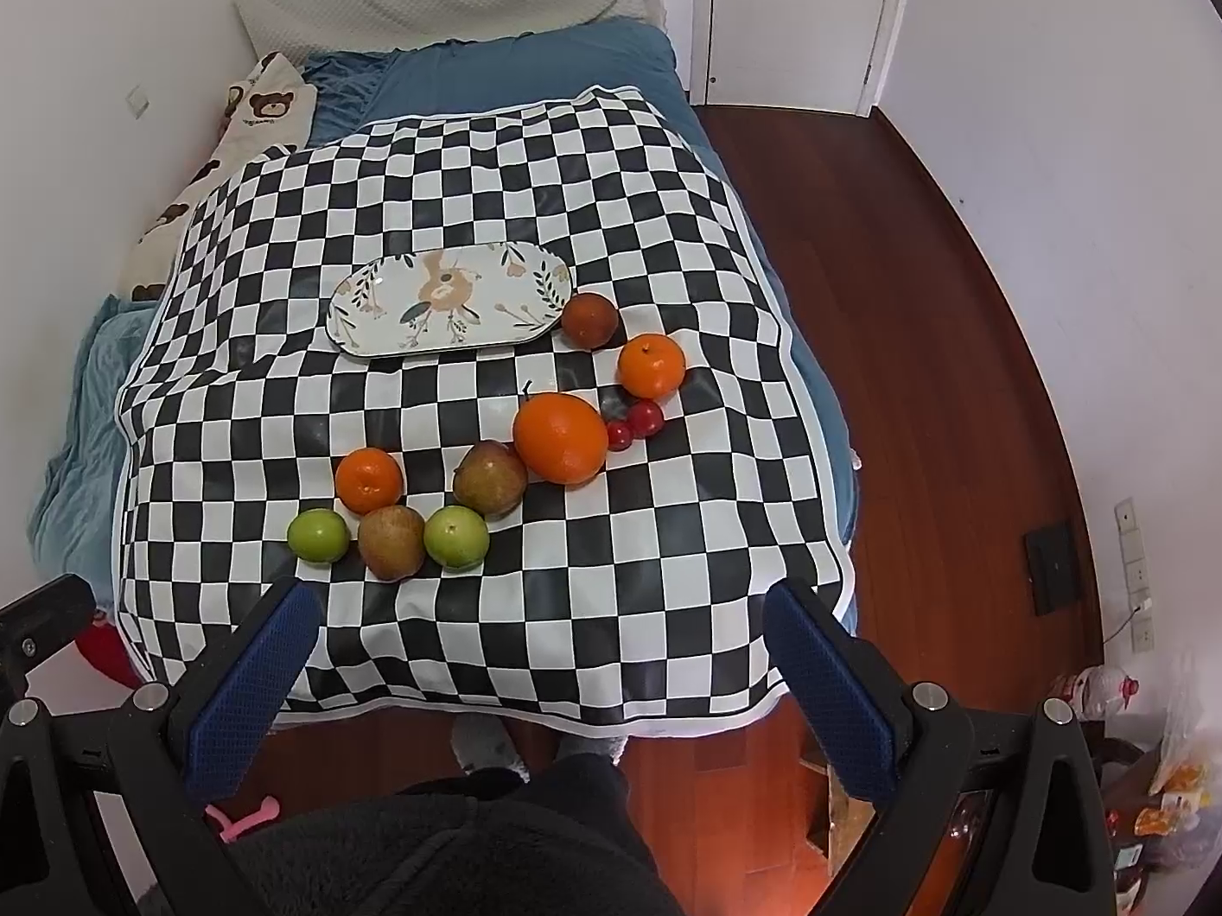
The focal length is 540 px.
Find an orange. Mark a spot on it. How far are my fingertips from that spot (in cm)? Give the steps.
Where the fingertips would meet: at (542, 575), depth ≈ 12.9 cm
Orange: at (560, 431), depth ≈ 45.0 cm
Ahead = object depth − fingertip depth = 45.0 − 12.9 = 32.1 cm
Right of the fingertips ≈ 1.8 cm
Down from the fingertips ≈ -3.4 cm
Distance = √(ahead² + right² + down²) = √(32.1² + 1.8² + (-3.4)²) = 32.3 cm
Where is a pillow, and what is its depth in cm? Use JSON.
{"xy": [272, 104], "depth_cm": 134.7}
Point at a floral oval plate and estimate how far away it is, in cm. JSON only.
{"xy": [479, 295], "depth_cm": 58.8}
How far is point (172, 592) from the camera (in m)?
0.45
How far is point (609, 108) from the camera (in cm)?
65.6
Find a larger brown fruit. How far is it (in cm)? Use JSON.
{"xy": [392, 533], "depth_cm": 43.5}
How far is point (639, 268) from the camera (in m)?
0.56
